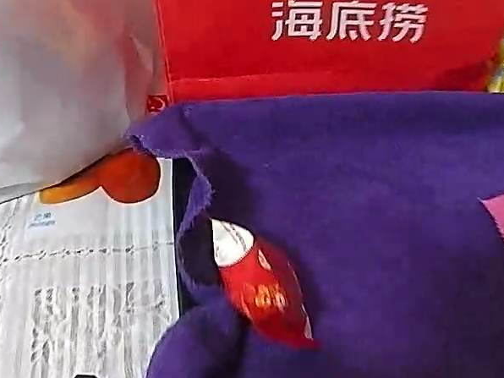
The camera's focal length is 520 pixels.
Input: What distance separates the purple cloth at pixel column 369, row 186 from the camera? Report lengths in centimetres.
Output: 32.2 centimetres
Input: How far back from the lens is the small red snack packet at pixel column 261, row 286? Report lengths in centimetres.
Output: 23.3 centimetres
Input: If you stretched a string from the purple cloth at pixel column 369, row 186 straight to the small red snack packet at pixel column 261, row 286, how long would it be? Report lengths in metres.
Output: 0.125 metres
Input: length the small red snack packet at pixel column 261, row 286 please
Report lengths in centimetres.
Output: 5.6 centimetres
